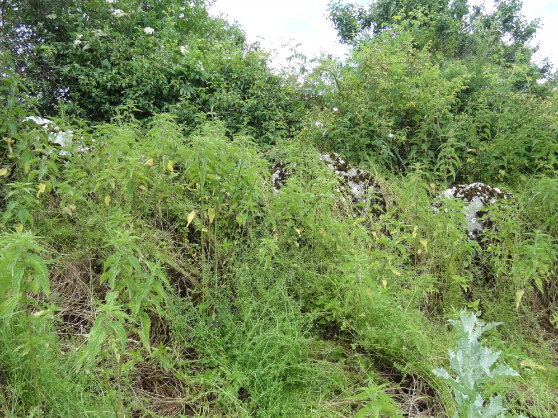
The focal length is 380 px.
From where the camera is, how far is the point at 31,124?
3077 millimetres

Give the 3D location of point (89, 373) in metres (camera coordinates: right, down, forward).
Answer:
(-1.00, 0.87, 1.92)

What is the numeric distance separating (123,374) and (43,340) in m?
0.58

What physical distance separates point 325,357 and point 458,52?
10.9 m

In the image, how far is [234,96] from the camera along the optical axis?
5363 millimetres

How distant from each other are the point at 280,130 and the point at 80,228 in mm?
3208

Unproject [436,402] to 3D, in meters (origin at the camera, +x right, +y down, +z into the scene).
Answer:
(0.96, 1.19, 2.31)

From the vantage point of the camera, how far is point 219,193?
8.64ft

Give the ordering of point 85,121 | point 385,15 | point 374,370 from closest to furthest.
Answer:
point 374,370, point 85,121, point 385,15

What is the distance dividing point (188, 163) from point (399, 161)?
3319 millimetres

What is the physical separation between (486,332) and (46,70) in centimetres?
578

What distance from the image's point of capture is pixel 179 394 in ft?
7.29

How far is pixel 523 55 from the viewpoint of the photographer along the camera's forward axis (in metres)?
5.99

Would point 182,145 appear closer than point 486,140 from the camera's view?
Yes

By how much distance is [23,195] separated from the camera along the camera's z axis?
258cm

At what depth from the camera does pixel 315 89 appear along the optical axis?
219 inches

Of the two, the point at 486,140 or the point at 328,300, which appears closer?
the point at 328,300

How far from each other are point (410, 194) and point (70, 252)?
9.61ft

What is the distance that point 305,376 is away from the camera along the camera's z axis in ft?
7.35

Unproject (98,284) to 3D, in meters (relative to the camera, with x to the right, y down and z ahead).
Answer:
(-1.35, 0.56, 2.74)

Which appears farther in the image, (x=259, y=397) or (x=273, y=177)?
(x=273, y=177)

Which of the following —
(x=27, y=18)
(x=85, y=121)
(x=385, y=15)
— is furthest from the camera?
(x=385, y=15)

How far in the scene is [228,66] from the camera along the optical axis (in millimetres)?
5894
